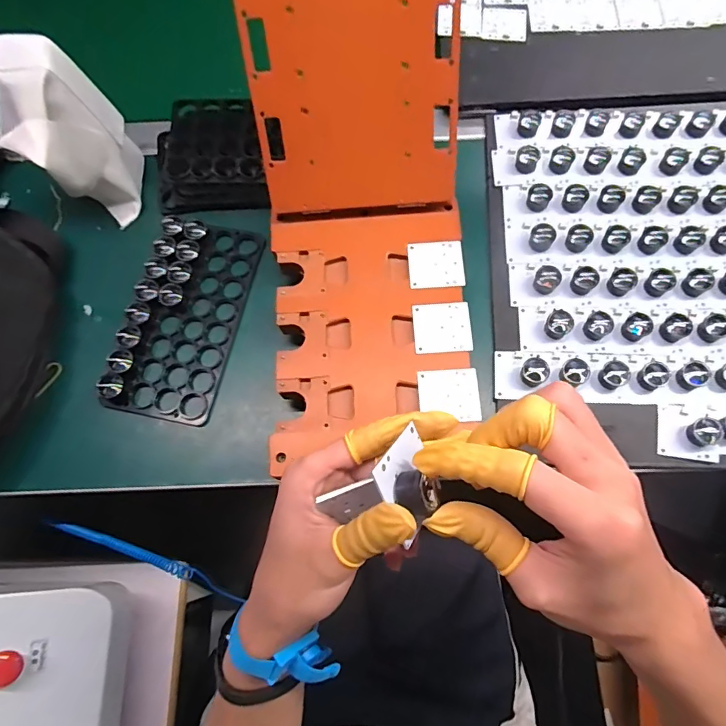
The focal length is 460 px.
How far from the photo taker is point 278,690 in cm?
27.8

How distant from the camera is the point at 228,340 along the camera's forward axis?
0.44m

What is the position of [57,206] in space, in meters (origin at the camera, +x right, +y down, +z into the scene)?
(-0.307, -0.153, 0.495)

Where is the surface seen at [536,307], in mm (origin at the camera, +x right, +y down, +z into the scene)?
(160, -47, 423)

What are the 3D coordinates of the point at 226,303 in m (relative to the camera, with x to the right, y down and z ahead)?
(-0.128, -0.053, 0.450)

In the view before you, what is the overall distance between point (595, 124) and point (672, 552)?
82.3 cm

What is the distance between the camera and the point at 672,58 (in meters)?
0.50

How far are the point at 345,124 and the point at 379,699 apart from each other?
0.54 metres

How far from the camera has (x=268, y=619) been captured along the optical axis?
23.3 centimetres

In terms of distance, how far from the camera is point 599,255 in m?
0.43

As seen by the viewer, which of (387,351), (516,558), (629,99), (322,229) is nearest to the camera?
(516,558)

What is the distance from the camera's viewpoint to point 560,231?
1.462 ft

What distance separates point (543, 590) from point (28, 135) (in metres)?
0.49

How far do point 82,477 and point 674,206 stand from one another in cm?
59.4

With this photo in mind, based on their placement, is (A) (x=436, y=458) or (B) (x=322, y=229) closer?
(A) (x=436, y=458)

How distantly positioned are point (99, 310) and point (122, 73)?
0.77 meters

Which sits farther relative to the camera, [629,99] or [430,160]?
[629,99]

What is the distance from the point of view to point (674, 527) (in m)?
0.88

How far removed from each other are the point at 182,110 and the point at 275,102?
18.1 centimetres

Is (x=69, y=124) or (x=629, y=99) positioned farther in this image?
(x=629, y=99)

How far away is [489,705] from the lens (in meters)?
0.43

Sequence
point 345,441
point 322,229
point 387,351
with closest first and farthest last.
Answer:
1. point 345,441
2. point 387,351
3. point 322,229

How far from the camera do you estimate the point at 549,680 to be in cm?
75.1
